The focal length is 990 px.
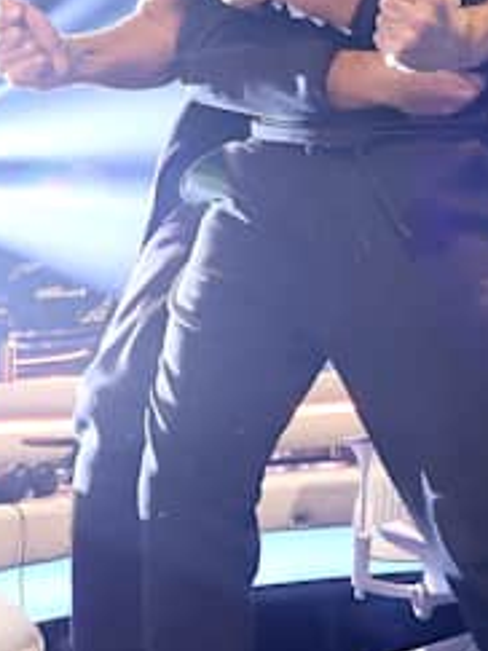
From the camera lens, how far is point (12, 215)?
9.70 metres

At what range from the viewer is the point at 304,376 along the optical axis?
1.16 metres

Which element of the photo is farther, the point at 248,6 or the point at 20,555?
the point at 20,555

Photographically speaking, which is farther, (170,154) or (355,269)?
(170,154)

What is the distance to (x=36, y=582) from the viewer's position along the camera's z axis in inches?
111

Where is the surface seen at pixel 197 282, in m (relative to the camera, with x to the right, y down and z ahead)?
(-0.05, -0.05, 1.15)

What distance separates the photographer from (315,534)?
3.98m

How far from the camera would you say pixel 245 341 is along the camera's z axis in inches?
43.7

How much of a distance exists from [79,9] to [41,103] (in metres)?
1.39

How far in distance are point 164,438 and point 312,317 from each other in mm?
211

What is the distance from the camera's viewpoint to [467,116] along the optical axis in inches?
42.5

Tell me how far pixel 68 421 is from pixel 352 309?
316 cm

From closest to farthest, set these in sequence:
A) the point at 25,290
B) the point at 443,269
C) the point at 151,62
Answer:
the point at 443,269
the point at 151,62
the point at 25,290

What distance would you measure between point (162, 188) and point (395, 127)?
1.49 feet

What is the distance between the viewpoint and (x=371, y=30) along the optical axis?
3.45 feet

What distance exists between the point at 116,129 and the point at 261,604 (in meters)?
7.90

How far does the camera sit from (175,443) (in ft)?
3.68

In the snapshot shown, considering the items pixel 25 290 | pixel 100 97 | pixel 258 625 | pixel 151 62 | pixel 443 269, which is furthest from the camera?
pixel 100 97

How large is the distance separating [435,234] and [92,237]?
29.7 ft

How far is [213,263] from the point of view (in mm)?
1141

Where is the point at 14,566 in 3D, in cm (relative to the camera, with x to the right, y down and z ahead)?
(-64, 67, 300)

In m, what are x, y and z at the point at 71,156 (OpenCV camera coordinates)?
(-1.68, -1.66, 9.68)
